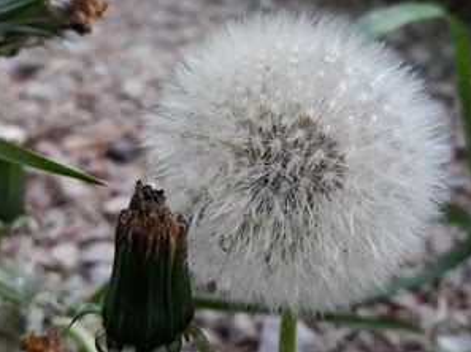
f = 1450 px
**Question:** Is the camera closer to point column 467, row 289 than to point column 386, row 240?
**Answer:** no

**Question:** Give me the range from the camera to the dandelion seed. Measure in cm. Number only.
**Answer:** 21.7

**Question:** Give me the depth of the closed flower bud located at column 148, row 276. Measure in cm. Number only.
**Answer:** 20.3

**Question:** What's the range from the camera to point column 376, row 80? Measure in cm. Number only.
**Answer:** 22.5

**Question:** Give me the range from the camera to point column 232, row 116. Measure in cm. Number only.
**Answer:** 21.8

